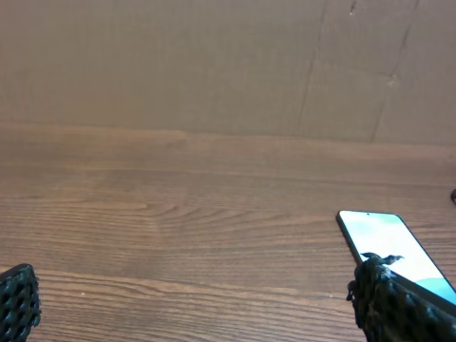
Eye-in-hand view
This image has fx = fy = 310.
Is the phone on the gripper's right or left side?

right

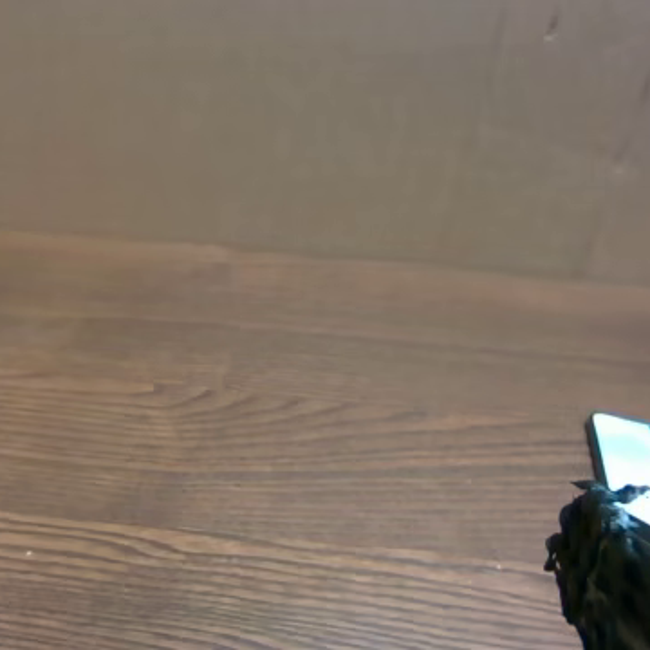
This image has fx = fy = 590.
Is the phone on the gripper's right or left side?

right

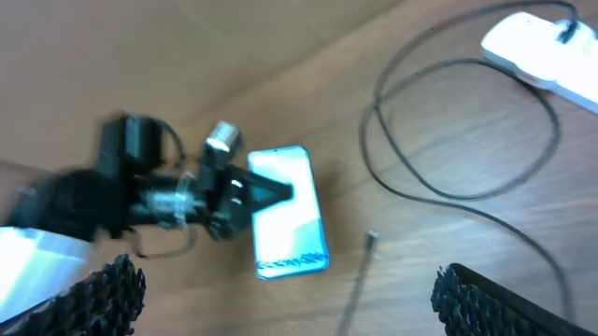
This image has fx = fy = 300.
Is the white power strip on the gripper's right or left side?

right

